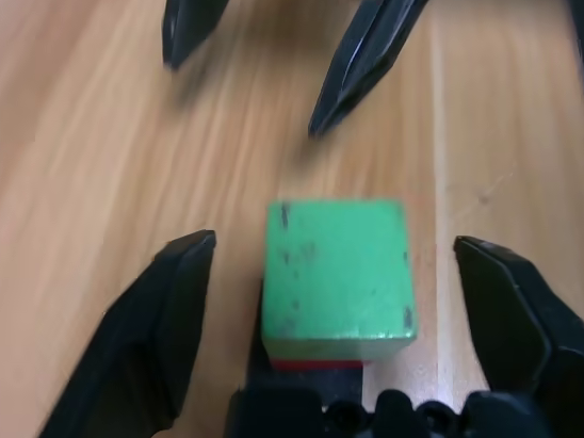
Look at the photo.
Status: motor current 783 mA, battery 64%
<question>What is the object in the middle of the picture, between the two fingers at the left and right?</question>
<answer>A green block</answer>
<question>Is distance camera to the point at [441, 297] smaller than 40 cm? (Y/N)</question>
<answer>Y.</answer>
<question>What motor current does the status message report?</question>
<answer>783 mA</answer>
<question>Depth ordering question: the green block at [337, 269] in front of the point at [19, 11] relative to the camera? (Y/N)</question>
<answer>Y.</answer>
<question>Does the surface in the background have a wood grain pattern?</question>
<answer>Yes, the surface shows a wood grain pattern.</answer>
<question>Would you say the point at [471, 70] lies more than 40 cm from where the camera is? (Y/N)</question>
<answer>N.</answer>
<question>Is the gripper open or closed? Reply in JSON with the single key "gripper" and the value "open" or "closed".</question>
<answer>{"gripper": "open"}</answer>
